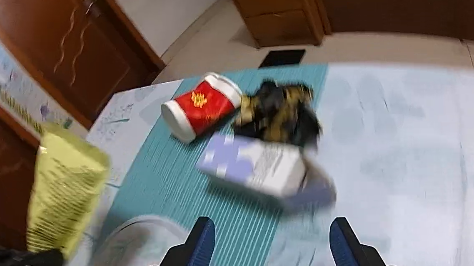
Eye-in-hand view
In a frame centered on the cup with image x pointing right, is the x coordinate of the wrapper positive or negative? positive
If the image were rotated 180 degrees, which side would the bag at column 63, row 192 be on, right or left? right
